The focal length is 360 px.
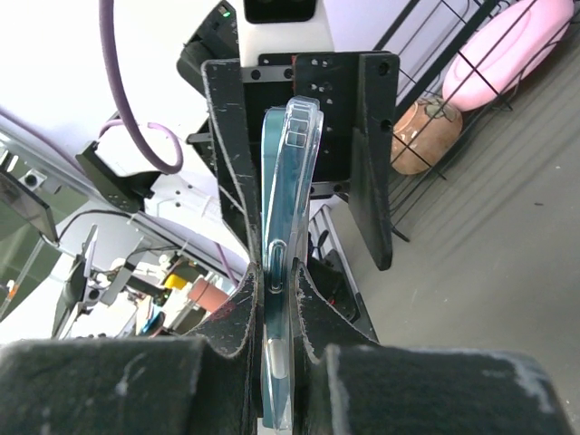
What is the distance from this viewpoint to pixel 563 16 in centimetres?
44.5

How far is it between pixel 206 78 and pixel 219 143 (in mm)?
35

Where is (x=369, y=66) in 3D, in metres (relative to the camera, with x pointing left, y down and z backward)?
(-0.044, -0.086, -0.198)

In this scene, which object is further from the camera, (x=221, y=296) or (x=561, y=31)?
(x=221, y=296)

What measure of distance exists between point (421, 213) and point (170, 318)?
3.949 ft

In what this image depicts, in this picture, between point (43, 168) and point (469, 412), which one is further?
point (43, 168)

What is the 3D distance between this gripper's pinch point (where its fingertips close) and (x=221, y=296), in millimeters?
835

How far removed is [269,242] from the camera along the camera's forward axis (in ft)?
0.398

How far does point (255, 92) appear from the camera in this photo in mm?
211

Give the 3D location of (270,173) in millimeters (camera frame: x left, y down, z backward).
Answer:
(6, -15, -116)

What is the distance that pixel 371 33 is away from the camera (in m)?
0.723

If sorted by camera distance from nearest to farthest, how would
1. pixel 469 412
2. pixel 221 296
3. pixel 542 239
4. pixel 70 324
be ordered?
pixel 469 412 < pixel 542 239 < pixel 70 324 < pixel 221 296

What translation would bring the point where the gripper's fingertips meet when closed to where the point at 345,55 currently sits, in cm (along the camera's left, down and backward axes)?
(-3.6, -11.5, -5.5)

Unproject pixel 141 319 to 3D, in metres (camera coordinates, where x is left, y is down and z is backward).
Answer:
(1.087, 0.726, -2.592)

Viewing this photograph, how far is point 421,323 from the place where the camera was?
0.413 meters

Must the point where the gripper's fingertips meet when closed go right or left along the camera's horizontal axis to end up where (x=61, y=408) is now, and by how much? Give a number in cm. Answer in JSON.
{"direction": "left", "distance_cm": 1.6}

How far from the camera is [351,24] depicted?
28.12 inches

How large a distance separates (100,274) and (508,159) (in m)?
0.868

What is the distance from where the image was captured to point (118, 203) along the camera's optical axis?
0.517m

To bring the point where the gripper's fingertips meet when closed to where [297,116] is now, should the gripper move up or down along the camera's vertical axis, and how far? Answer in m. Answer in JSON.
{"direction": "up", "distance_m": 0.053}

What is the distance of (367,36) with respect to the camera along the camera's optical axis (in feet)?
2.379

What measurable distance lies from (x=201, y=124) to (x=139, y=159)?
11.7 cm

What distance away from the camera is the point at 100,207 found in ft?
2.713

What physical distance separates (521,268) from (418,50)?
0.559m

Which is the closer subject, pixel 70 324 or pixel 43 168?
pixel 70 324

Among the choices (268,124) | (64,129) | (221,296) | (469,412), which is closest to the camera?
(469,412)

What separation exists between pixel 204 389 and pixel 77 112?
894 mm
